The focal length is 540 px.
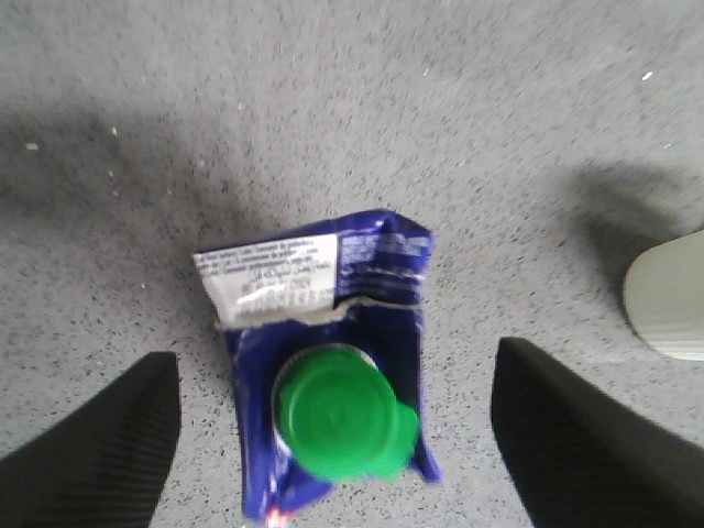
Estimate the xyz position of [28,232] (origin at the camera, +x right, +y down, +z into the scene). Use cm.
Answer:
(-20.3, -0.4, 34.1)

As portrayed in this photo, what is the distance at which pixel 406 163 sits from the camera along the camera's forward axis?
38.4cm

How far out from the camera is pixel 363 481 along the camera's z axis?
13.11 inches

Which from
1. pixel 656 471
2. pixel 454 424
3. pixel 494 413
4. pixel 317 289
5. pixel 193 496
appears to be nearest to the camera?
pixel 656 471

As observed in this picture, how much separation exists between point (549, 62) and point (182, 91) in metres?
0.27

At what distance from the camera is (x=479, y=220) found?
0.38m

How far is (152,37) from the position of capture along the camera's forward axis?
38.0 centimetres

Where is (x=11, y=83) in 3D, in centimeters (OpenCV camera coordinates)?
(-22.6, -10.4, 36.0)

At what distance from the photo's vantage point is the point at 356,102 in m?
0.39

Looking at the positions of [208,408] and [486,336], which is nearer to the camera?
[208,408]

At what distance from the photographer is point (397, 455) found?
0.14 metres

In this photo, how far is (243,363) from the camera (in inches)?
6.00

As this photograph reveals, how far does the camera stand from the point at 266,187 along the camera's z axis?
0.37 metres

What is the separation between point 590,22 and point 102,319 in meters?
0.42

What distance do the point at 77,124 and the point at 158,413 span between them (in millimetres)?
319

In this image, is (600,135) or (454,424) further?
(600,135)

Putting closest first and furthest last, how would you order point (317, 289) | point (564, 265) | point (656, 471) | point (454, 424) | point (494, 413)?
1. point (656, 471)
2. point (494, 413)
3. point (317, 289)
4. point (454, 424)
5. point (564, 265)

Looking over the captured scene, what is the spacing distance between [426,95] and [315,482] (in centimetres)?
30.3

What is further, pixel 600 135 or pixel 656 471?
pixel 600 135

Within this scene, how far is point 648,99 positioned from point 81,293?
16.81 inches

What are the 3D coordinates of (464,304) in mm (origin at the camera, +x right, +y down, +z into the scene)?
(76, 44, 366)

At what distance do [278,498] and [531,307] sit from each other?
0.851 feet

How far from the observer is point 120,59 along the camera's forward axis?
373 millimetres
